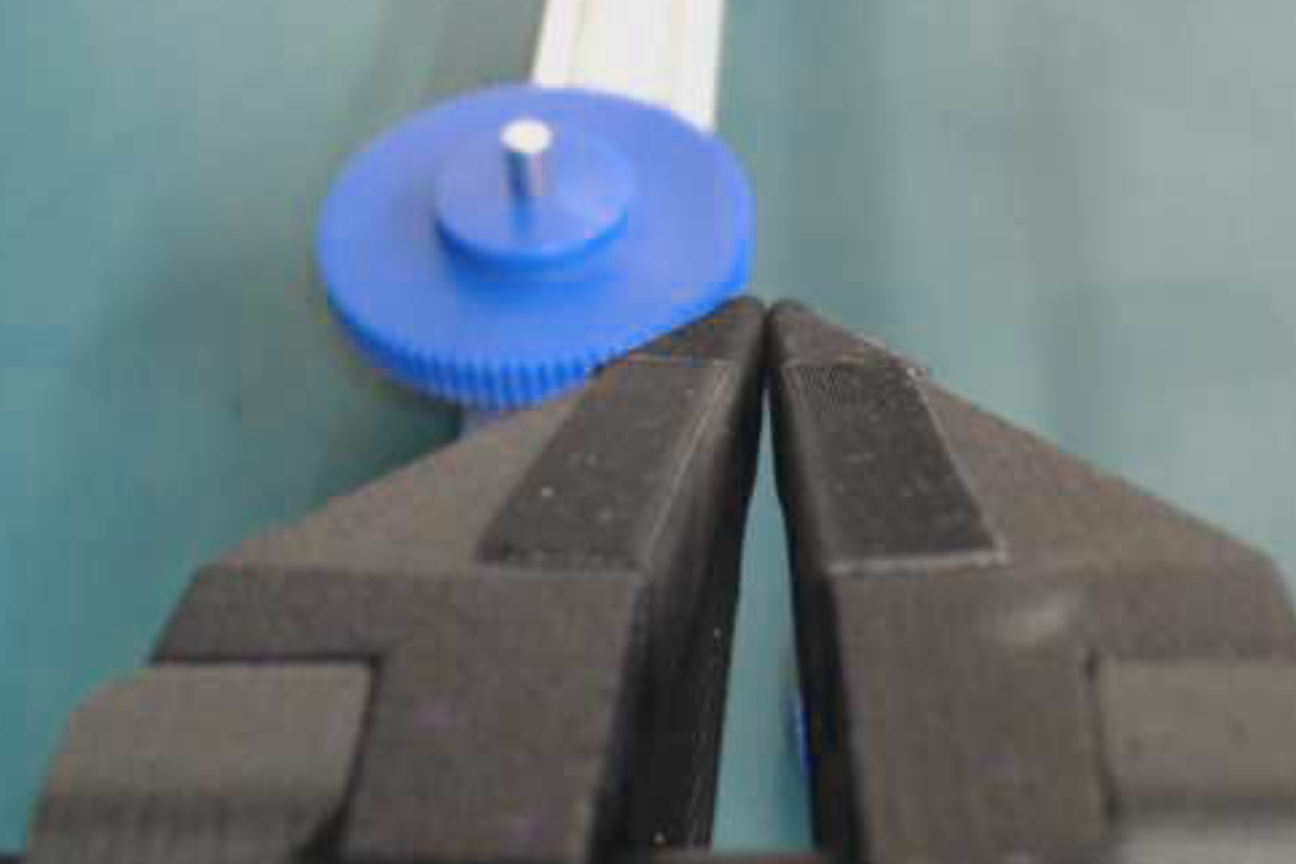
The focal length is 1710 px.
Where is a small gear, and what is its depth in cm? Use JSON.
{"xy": [511, 240], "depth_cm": 47.4}
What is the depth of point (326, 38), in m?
0.655
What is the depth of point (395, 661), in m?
0.090
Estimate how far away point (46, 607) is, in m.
0.435
